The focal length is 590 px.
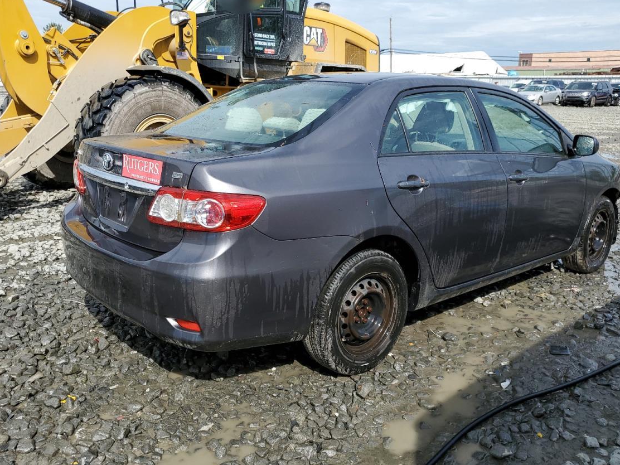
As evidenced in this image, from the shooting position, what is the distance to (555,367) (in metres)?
3.62

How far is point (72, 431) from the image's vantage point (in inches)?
114

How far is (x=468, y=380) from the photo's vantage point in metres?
3.47

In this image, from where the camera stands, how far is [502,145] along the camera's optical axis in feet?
13.6

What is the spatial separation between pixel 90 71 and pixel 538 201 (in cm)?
517

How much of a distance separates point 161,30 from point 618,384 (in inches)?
246

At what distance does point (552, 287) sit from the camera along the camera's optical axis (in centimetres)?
503

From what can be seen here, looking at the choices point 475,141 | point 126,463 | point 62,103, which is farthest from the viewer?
point 62,103

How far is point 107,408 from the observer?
311 cm

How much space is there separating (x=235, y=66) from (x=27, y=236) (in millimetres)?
3472

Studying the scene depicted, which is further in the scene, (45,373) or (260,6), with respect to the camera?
(260,6)

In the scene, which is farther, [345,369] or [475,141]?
[475,141]

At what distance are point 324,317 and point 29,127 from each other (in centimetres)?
590

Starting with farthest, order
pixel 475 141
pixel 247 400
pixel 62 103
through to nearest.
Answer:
pixel 62 103 > pixel 475 141 > pixel 247 400

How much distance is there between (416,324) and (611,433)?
1556 millimetres

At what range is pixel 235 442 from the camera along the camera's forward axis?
9.40 feet

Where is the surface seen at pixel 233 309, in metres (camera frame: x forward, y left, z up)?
(2.80, 0.36, -0.36)

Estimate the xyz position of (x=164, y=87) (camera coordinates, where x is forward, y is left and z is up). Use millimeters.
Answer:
(6614, 1619, 1614)

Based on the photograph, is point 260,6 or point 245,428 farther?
point 260,6

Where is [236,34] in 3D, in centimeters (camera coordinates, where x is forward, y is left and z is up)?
(788, 98, 263)

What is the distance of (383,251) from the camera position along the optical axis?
3.36 metres

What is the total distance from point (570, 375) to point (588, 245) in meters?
2.08

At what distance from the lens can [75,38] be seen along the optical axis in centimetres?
845
